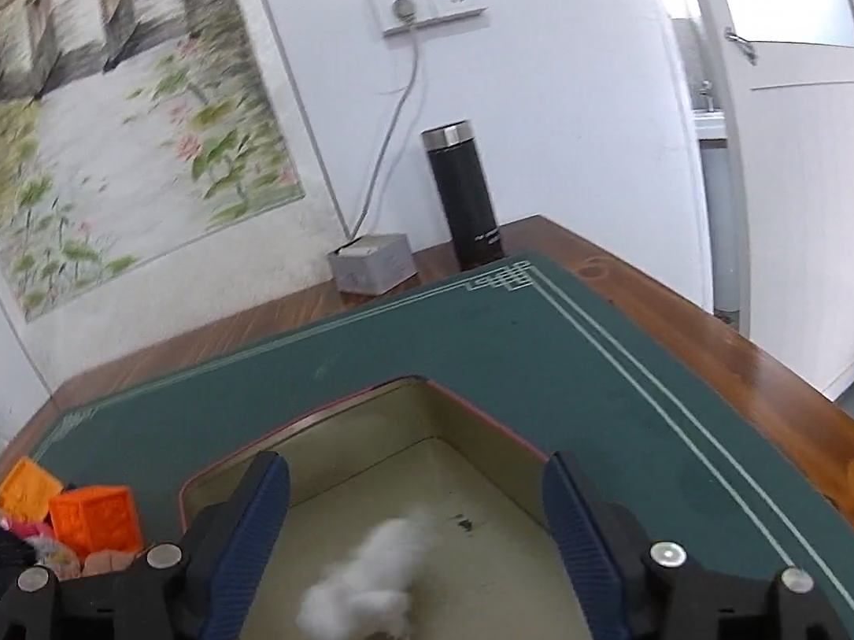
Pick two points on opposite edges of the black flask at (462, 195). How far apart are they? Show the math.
Actual size ≈ 6.6 cm
Edges: (441, 201), (488, 189)
Size in pixels = √((488 - 441)² + (201 - 189)²) = 49 px
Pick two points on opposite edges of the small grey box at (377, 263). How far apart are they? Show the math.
Actual size ≈ 12.6 cm
Edges: (332, 278), (412, 252)
Size in pixels = √((412 - 332)² + (278 - 252)²) = 84 px
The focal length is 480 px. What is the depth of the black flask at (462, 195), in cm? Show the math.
Depth = focal length · actual size / size in pixels = 480 · 6.6 / 49 = 64.7 cm
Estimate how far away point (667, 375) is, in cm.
32.0
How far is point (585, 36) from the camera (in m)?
0.671
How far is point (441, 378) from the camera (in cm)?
41.6
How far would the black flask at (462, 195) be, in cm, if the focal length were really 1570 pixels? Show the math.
Depth = focal length · actual size / size in pixels = 1570 · 6.6 / 49 = 211.5 cm
